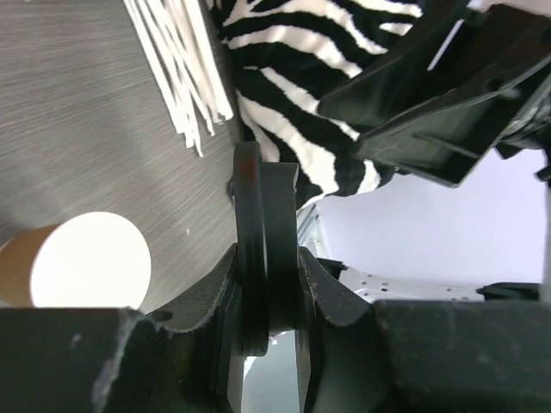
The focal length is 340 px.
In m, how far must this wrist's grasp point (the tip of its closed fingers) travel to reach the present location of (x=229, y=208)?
0.39

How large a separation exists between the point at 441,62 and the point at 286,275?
0.684 feet

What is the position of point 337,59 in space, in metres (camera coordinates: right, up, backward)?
(0.087, 0.212, -0.480)

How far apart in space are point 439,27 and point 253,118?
340 mm

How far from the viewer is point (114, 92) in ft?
1.17

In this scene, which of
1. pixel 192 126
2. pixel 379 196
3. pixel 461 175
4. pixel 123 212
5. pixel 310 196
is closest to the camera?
pixel 461 175

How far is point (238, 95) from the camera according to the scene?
0.56 m

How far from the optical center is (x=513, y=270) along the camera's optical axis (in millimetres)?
728

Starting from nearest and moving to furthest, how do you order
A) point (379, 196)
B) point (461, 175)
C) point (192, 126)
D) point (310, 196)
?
point (461, 175), point (192, 126), point (310, 196), point (379, 196)

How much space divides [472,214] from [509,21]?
59.3cm

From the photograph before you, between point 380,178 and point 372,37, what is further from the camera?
point 380,178

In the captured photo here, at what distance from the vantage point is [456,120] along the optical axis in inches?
7.94

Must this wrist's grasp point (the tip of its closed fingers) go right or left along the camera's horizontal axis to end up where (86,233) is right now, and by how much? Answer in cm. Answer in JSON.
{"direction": "left", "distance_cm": 12.7}

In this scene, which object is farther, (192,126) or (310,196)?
(310,196)

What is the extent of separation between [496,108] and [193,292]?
0.20 m

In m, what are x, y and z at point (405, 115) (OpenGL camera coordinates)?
(0.074, 0.053, -0.192)

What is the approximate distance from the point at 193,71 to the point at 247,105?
99mm

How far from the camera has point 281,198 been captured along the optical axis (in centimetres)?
11.9

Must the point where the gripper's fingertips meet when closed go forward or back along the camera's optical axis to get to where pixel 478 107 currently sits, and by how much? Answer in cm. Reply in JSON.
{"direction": "forward", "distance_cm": 5.1}

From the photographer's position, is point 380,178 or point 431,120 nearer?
point 431,120

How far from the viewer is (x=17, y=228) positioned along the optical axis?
273 mm

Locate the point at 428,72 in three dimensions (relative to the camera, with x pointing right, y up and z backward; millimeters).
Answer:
(108, 97, -239)

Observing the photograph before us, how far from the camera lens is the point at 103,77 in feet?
1.14

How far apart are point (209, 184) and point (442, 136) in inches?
13.71

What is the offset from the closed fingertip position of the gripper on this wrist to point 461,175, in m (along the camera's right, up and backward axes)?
(0.123, 0.040, -0.067)

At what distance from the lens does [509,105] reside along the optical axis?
0.19 m

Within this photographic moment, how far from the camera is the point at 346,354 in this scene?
4.9 centimetres
